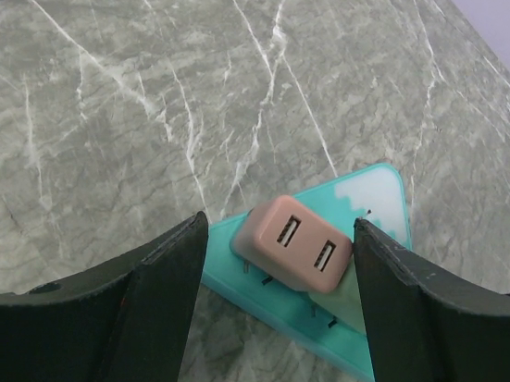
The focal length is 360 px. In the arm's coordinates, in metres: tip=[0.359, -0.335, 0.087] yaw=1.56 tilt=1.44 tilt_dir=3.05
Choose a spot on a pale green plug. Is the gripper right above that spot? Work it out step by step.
Pale green plug: at (343, 301)
Going straight down, the gripper lands at: (279, 224)
Gap right in the picture ≈ 0.035 m
Gap up in the picture ≈ -0.026 m
Picture right, in the arm's axes = (cos(yaw), sin(yaw)) = (cos(1.56), sin(1.56)) = (0.011, 1.000)
Picture up, in the arm's axes = (-sin(yaw), cos(yaw)) = (-1.000, 0.011)
Move = gap right × picture right + gap up × picture up = 0.035 × (0.011, 1.000) + (-0.026) × (-1.000, 0.011) = (0.026, 0.035) m
New position = tip + move = (0.359, -0.335) + (0.026, 0.035) = (0.385, -0.300) m
Distance to move = √(0.026² + 0.035²) = 0.044 m
Lined up (within 0.02 m)? 0.044 ≥ 0.02, so no
